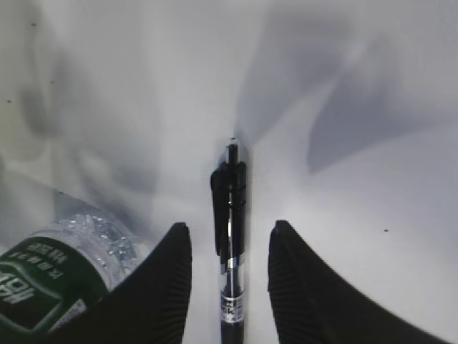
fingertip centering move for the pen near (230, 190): Right: 0.2 centimeters and up: 0.0 centimeters
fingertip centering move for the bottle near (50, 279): Left: 7.3 centimeters and down: 3.4 centimeters
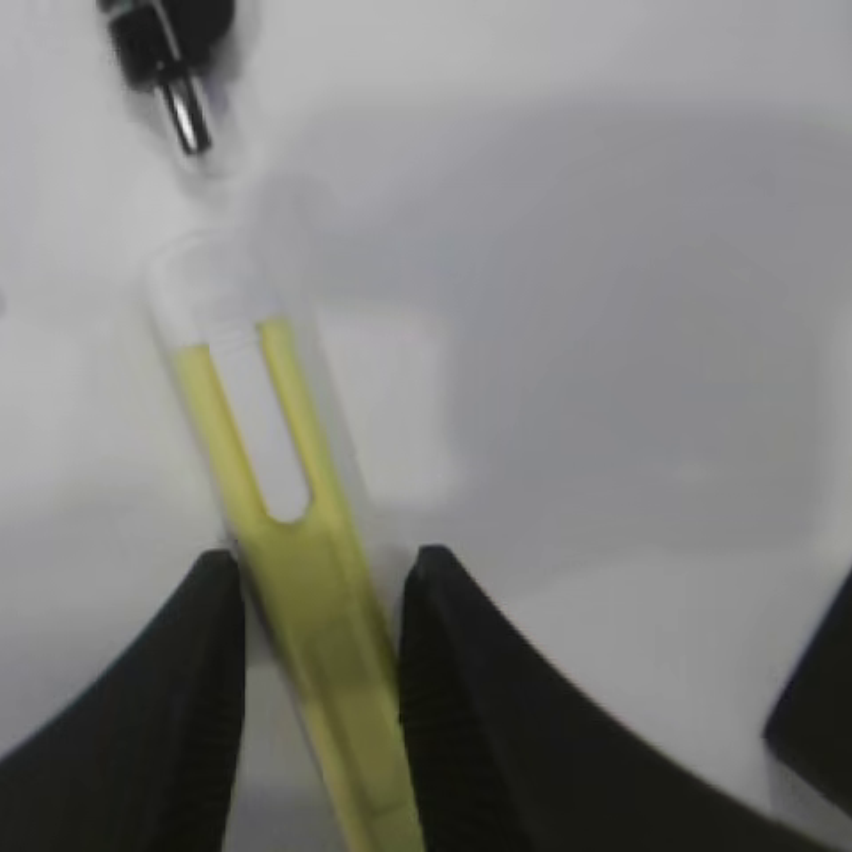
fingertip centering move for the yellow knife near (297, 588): Left: 0.3 centimeters and down: 0.0 centimeters
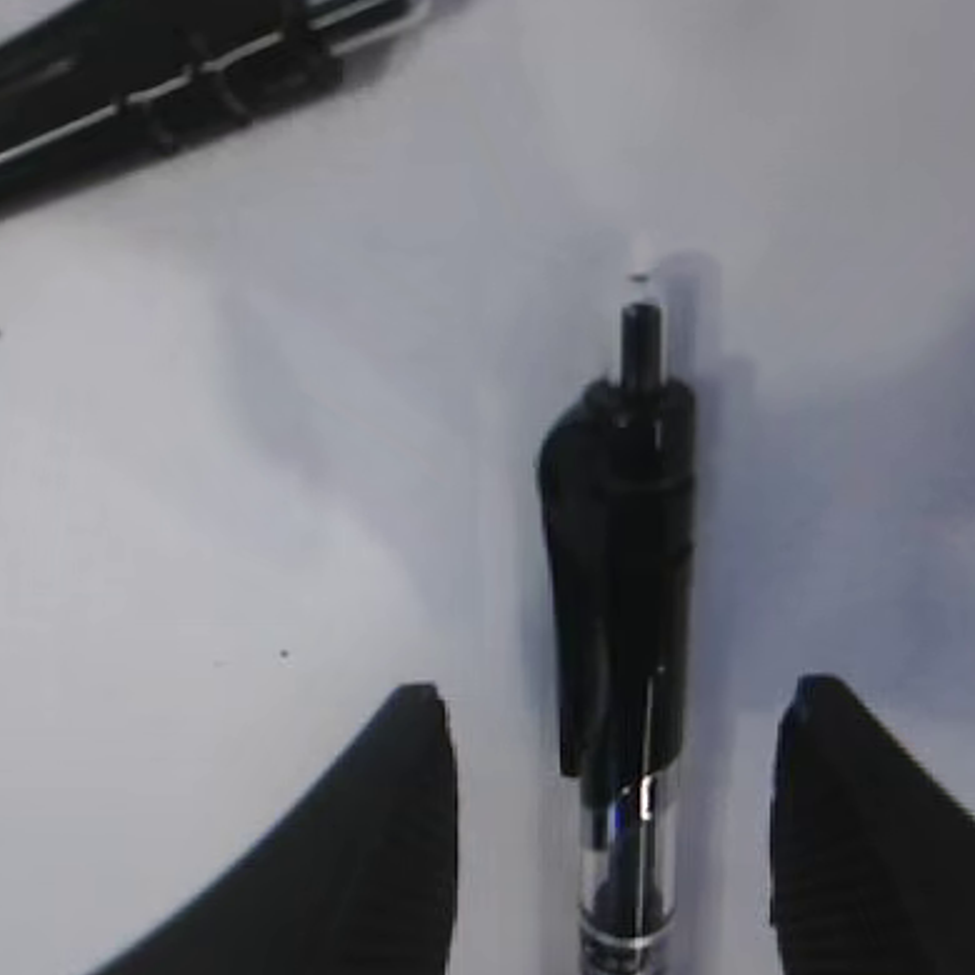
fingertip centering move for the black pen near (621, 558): Right: 0.2 centimeters and up: 1.2 centimeters
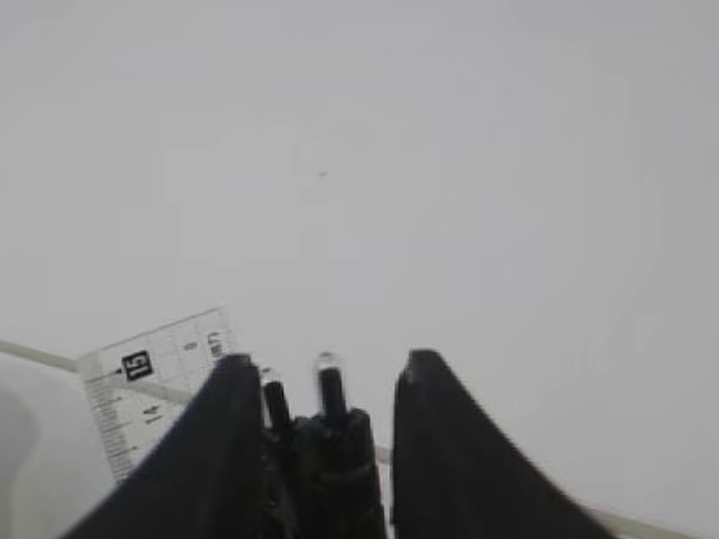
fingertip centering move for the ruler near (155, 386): Left: 3.3 centimeters and down: 3.2 centimeters
